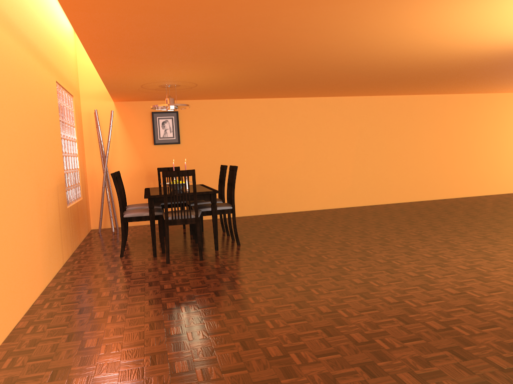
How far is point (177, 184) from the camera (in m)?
4.631
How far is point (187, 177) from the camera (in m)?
4.401
